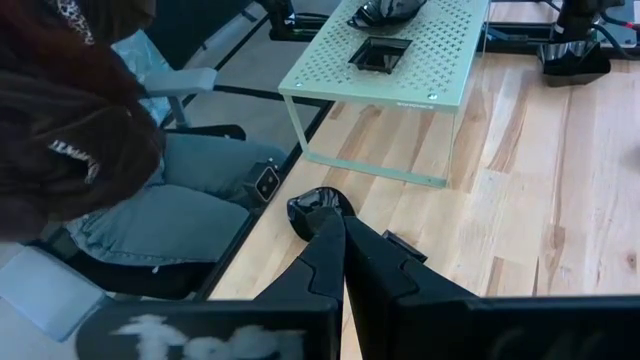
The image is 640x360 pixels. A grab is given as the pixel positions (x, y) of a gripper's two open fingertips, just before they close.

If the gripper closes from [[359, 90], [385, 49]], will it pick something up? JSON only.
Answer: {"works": false, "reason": "finger_hits_object"}

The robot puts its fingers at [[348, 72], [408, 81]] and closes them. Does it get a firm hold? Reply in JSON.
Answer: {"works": false, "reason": "slips"}

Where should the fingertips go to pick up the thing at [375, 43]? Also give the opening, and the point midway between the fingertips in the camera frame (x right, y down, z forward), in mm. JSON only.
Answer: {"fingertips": [[340, 68], [407, 70]], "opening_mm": 87, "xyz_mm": [69, -137, 408]}

